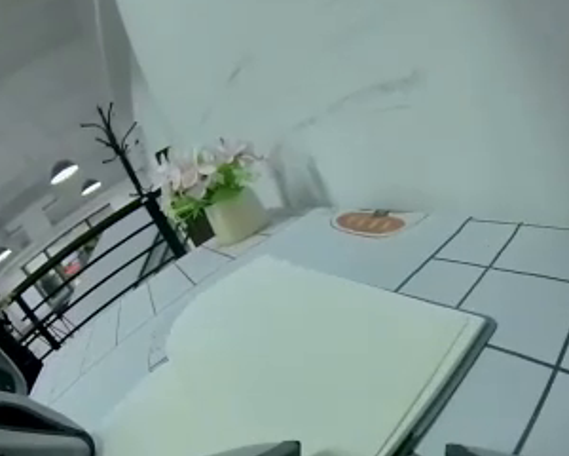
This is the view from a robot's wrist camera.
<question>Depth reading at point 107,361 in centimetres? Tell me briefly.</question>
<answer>33.8 centimeters, roughly.</answer>
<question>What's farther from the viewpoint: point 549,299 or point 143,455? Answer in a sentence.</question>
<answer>Point 143,455 sits farther back.</answer>
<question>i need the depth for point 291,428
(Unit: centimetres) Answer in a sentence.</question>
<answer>The camera is 12.2 centimeters from point 291,428.</answer>
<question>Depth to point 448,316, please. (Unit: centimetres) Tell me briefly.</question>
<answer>Looks like 14.3 centimeters.</answer>
